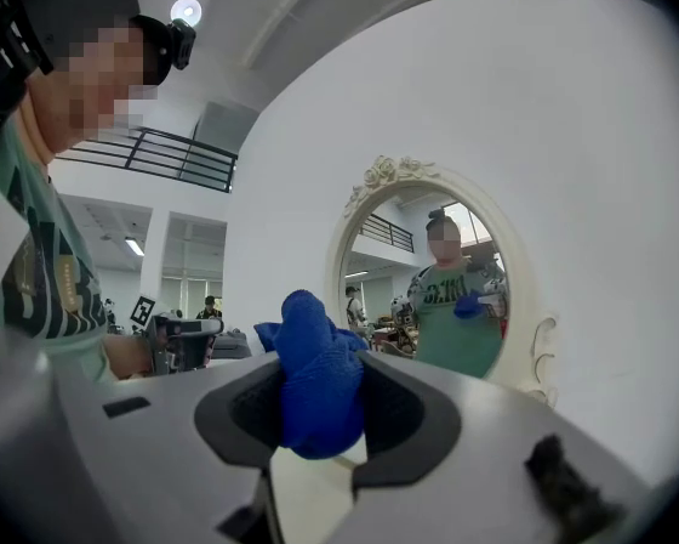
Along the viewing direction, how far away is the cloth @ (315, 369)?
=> approximately 8.1 centimetres
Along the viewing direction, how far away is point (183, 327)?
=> approximately 26.2 centimetres
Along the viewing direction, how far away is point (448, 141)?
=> approximately 37.2 centimetres
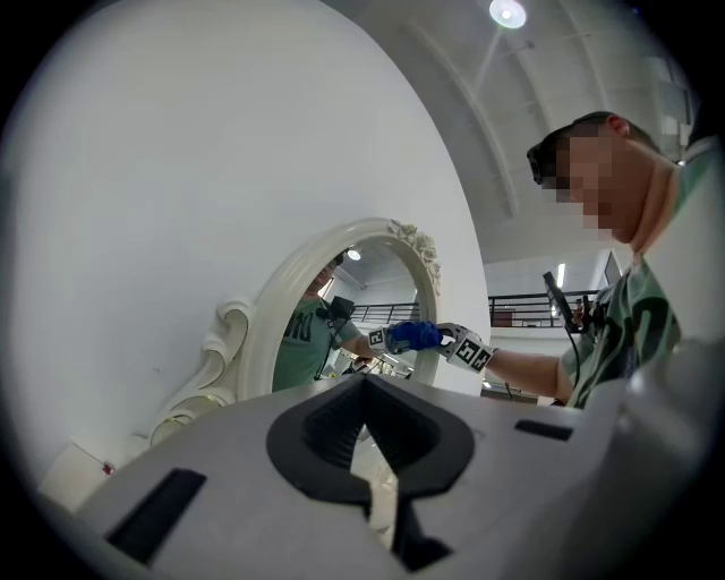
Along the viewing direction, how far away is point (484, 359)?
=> approximately 35.1 centimetres
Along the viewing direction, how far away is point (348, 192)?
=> approximately 37.7 centimetres
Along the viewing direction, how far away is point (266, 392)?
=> approximately 20.3 centimetres
